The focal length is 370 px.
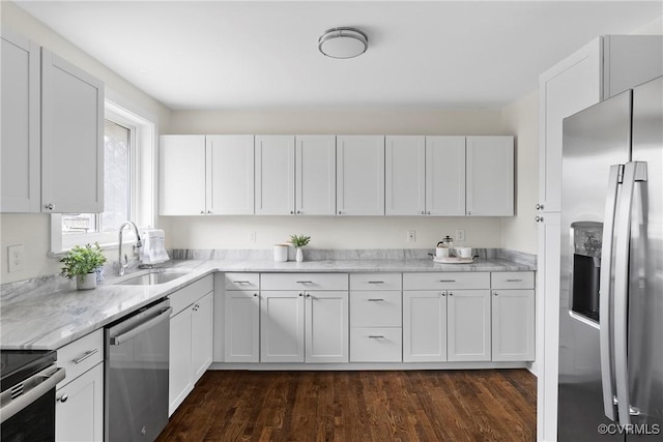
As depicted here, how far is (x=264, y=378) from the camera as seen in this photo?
3191 mm

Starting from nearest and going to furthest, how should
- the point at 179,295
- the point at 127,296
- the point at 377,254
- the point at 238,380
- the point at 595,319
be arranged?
the point at 595,319 < the point at 127,296 < the point at 179,295 < the point at 238,380 < the point at 377,254

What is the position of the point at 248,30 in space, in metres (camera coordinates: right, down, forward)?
(-0.49, -1.12, 2.21)

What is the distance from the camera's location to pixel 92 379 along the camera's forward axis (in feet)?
5.21

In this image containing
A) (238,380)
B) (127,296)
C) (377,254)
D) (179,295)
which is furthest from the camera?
(377,254)

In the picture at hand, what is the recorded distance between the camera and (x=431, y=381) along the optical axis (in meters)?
3.11

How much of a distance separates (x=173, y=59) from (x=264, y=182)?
4.30 feet

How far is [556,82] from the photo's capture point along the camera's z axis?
191 centimetres

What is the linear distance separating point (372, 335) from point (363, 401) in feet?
1.98

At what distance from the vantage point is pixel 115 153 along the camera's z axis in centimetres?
316

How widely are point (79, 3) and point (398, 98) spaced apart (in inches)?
96.6

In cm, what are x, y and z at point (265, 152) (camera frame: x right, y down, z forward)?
(-63, -65, 357)

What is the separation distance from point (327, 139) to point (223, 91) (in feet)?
3.34

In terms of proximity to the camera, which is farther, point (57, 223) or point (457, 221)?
point (457, 221)

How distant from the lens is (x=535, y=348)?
3.28m

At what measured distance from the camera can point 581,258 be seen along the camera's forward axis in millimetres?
1469

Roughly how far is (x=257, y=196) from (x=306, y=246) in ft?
2.39

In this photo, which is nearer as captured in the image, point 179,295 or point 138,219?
point 179,295

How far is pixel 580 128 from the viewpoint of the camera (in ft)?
4.79

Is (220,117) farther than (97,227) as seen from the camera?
Yes

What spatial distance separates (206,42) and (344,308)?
2.27 metres

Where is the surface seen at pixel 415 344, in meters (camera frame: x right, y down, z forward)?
(0.74, 1.08, 3.27)

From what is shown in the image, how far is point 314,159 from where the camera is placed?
3562 mm
